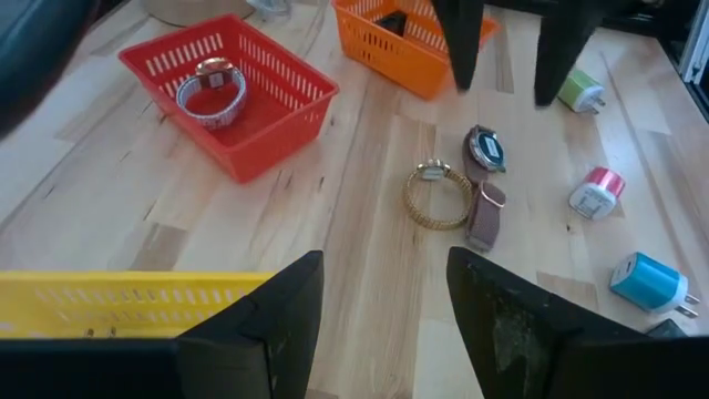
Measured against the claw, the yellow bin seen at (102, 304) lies left.
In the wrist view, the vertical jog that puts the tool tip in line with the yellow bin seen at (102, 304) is 6.6cm down.
